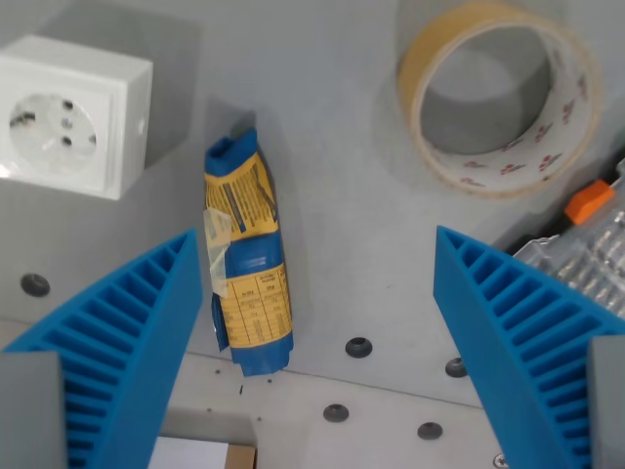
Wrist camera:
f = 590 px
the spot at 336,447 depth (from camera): 43.7 centimetres.
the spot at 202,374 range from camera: 40.4 centimetres.
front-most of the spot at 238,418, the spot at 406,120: The spot at 406,120.
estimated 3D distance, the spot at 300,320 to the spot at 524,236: 14.9 centimetres.
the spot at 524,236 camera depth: 35.5 centimetres.
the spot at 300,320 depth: 38.5 centimetres.
